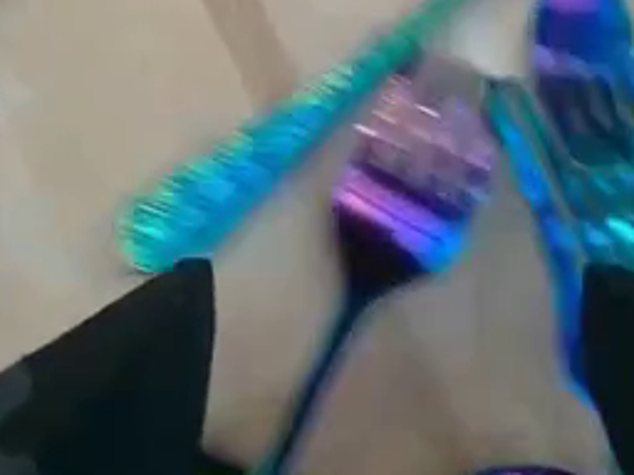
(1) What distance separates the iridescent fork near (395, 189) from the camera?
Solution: 14.9 centimetres from the camera.
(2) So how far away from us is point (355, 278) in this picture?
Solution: Estimated at 15.0 centimetres.
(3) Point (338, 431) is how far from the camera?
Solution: About 14.5 centimetres.
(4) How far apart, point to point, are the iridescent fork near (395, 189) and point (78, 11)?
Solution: Just about 7.3 centimetres.
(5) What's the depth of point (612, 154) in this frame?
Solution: Its depth is about 15.7 centimetres.
